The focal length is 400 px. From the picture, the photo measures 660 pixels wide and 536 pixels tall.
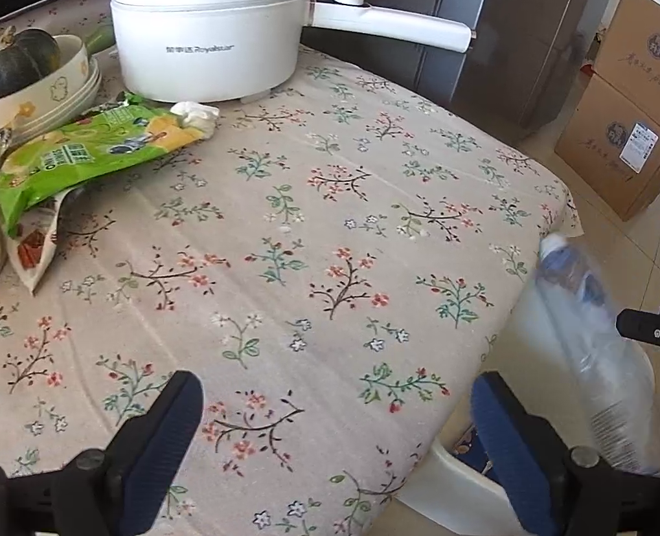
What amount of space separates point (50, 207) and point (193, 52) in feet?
0.630

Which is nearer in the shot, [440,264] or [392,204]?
[440,264]

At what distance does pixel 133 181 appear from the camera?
0.991 ft

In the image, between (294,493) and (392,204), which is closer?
(294,493)

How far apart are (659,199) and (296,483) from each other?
5.101 ft

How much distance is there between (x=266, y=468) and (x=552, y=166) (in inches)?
44.67

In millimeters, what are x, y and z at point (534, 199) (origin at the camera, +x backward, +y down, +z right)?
(-357, -69, 203)

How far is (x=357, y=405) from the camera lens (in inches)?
8.37

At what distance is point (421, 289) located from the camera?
26.9 cm

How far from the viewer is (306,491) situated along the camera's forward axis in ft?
0.590

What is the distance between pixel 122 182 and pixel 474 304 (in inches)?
11.67

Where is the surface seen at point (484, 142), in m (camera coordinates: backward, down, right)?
(-0.412, -0.144, 0.175)

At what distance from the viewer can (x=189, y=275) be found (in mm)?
253

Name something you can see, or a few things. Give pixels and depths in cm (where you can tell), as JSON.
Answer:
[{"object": "bin", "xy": [456, 494]}, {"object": "squash", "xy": [29, 73], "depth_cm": 27.0}, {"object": "bottle", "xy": [599, 358]}, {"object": "white pot", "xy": [210, 34], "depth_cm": 31.1}, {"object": "green wrapper", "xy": [94, 157], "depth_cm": 25.5}]

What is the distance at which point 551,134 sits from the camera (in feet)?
3.710

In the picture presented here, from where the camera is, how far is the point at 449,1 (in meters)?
0.460

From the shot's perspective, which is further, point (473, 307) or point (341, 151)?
point (341, 151)

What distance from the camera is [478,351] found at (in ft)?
0.802
